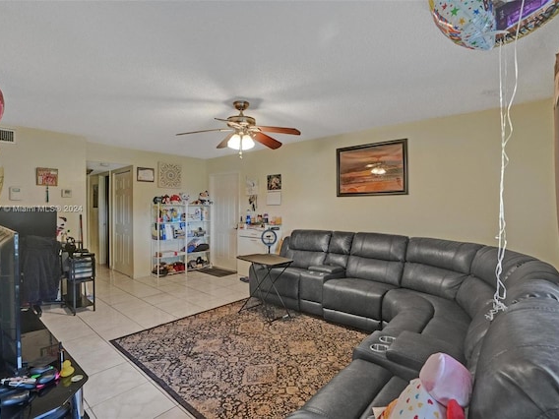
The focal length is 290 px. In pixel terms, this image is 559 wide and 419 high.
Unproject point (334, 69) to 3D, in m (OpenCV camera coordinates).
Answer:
(0.42, -1.09, 2.26)

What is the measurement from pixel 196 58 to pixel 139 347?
258 centimetres

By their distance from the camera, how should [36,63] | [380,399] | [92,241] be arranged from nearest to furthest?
[380,399]
[36,63]
[92,241]

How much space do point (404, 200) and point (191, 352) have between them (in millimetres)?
3110

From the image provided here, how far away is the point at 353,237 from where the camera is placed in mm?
3970

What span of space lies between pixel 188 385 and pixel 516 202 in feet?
11.8

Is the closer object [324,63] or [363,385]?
[363,385]

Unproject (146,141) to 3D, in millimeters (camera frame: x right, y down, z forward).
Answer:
(-2139, -1095, 4562)

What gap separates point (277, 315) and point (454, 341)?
207 cm

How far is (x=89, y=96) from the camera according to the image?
2.72 metres

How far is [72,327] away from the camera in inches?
123

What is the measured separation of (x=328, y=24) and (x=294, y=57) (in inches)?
16.0

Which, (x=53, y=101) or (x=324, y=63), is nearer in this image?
(x=324, y=63)

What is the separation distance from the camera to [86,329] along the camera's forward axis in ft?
10.1

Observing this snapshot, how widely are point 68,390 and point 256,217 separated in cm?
435

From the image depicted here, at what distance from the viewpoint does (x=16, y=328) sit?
1.18m

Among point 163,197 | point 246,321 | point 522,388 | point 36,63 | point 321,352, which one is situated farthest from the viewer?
point 163,197

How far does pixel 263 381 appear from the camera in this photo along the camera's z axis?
220 cm

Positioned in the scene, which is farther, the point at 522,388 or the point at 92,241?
the point at 92,241

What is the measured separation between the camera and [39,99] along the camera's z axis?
276 cm

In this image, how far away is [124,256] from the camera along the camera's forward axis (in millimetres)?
5610

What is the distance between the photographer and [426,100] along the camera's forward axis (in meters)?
3.00

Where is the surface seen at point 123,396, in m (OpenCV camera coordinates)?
(-1.10, 1.32, 2.01)
